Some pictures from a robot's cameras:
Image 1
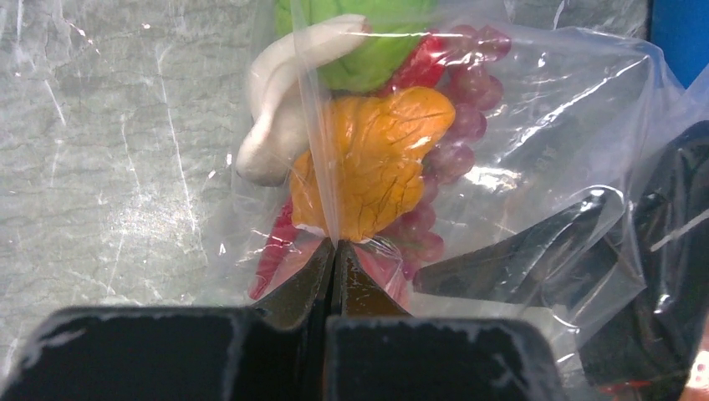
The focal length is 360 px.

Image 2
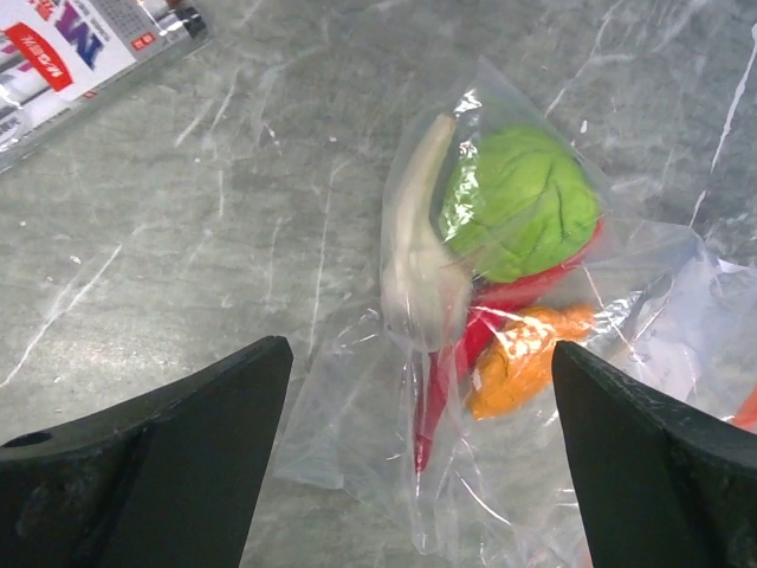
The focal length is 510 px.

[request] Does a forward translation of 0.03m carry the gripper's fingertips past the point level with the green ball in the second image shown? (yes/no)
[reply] No.
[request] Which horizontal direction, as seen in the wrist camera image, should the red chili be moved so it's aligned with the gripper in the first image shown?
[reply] left
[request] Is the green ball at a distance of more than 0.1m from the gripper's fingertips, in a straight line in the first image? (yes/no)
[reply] No.
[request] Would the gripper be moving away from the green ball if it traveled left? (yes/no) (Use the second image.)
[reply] Yes.
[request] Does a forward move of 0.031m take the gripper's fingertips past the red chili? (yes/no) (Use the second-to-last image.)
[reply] No.
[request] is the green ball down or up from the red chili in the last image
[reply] up
